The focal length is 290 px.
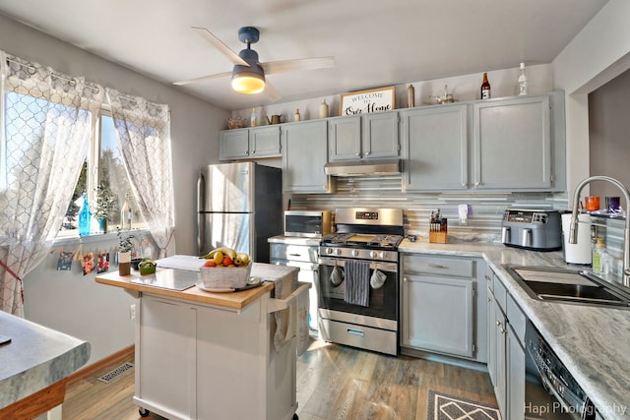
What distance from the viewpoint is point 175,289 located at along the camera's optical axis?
4.49ft

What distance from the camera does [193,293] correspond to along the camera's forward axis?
1.32m

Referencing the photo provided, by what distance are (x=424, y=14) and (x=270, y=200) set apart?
2.16 metres

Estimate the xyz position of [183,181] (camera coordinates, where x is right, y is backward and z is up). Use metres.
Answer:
(-1.45, -3.14, 0.31)

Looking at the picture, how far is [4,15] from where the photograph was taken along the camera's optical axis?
1830 millimetres

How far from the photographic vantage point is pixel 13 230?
1850mm

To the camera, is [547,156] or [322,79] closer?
[547,156]

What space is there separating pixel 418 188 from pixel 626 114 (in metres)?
1.71

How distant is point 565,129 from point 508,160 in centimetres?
44

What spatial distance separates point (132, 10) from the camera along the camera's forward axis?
70.9 inches

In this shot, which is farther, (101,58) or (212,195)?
(212,195)

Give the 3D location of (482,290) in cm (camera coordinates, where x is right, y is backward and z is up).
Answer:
(131, -223, -63)

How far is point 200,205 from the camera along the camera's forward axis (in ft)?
10.4

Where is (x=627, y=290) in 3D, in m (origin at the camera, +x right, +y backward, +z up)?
(1.38, -1.26, -0.36)

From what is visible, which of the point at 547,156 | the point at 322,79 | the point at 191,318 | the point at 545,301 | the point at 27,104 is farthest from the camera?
the point at 322,79

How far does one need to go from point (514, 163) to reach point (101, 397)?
359 centimetres

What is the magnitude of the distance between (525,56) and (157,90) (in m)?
3.37

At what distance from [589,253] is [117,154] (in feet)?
11.8

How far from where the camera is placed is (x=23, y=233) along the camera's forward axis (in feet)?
6.19

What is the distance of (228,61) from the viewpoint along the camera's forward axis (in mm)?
2496

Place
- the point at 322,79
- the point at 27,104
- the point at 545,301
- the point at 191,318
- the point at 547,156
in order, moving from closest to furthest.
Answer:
the point at 545,301
the point at 191,318
the point at 27,104
the point at 547,156
the point at 322,79

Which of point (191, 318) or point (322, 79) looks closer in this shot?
point (191, 318)

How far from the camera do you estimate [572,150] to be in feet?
7.32
